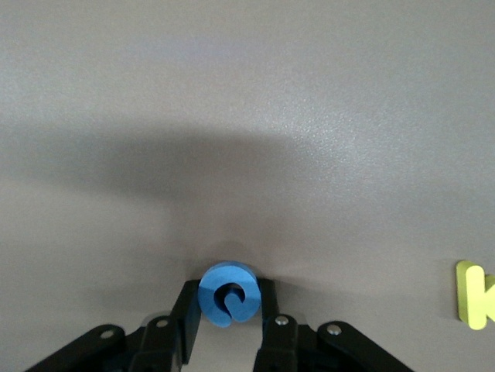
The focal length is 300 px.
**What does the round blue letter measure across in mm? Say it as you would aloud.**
Thirty millimetres.

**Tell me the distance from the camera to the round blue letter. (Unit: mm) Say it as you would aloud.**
One hundred forty-two millimetres.

